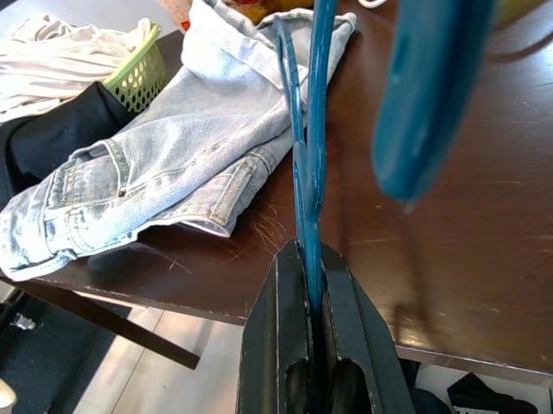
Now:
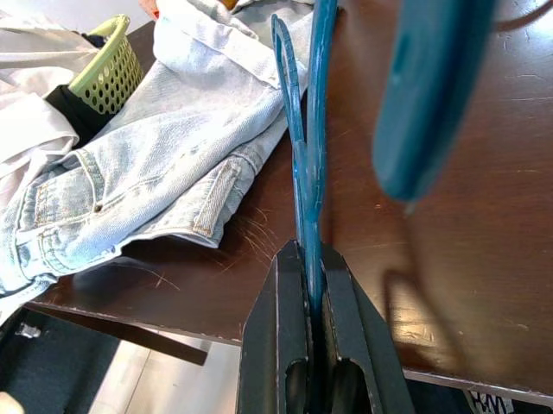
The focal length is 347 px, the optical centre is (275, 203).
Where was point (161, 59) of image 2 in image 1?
[187, 65]
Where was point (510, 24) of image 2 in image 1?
[506, 57]
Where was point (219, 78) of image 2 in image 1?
[240, 86]
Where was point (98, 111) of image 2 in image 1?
[126, 108]
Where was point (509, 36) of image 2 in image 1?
[504, 68]
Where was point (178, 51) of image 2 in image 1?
[204, 59]
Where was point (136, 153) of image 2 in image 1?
[159, 146]
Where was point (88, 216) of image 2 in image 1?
[112, 200]
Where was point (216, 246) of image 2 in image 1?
[228, 235]
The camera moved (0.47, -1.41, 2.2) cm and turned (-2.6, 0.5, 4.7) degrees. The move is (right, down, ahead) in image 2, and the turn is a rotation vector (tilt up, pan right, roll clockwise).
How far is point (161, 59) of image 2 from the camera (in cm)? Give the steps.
In image 1: (187, 65)
Lens distortion: small
With the camera's turn undone = (187, 65) rotated by (2.6, -0.5, -4.7) degrees = (170, 54)
Disparity in x = 170 - 161 = 9 px, too small to triangulate
Depth by eye ≈ 37.9 cm
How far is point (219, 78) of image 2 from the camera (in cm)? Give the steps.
In image 1: (240, 86)
Lens distortion: small
With the camera's turn undone = (240, 86) rotated by (2.6, -0.5, -4.7) degrees = (226, 72)
Disparity in x = 226 - 219 = 7 px, too small to triangulate
Depth by eye ≈ 33.4 cm
